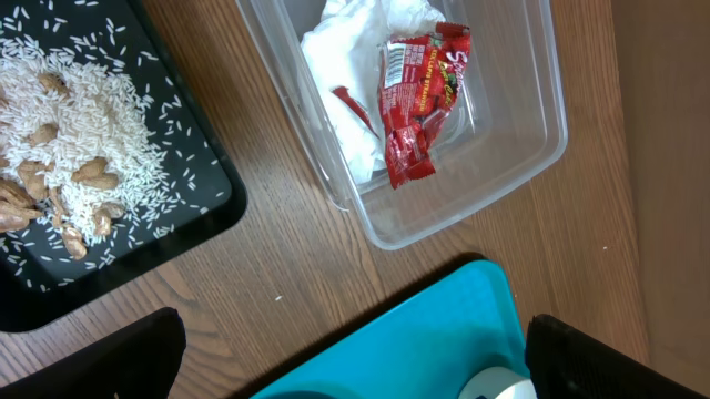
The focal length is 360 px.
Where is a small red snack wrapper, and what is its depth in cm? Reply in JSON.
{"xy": [425, 60], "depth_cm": 26.7}
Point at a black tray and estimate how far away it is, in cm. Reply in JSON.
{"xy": [68, 283], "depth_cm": 27.4}
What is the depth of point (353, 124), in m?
0.302
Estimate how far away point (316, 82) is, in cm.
28.1
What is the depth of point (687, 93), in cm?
38.8
